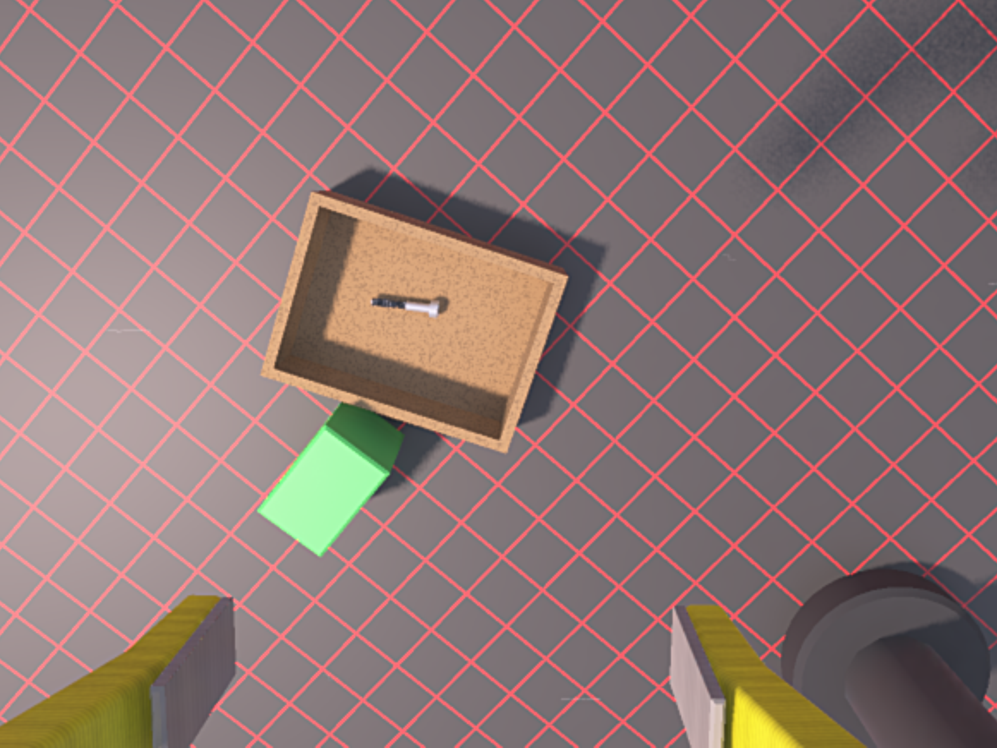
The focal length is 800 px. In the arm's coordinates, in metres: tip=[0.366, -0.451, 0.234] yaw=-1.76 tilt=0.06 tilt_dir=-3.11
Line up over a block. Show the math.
Block: at (333, 476)
Where the gripper would land: (487, 344)
Gap right in the picture ≈ -0.060 m
Gap up in the picture ≈ -0.044 m
Picture right, in the arm's axes = (cos(yaw), sin(yaw)) = (cos(-1.76), sin(-1.76)) = (-0.188, -0.982)
Picture up, in the arm's axes = (-sin(yaw), cos(yaw)) = (0.982, -0.188)
Move = gap right × picture right + gap up × picture up = -0.060 × (-0.188, -0.982) + (-0.044) × (0.982, -0.188) = (-0.032, 0.067) m
Goal = tip + move = (0.366, -0.451) + (-0.032, 0.067) = (0.334, -0.384) m
Distance to move = √((-0.032)² + 0.067²) = 0.074 m
Lined up to begin with (within 0.02 m)? 0.074 ≥ 0.02, so no
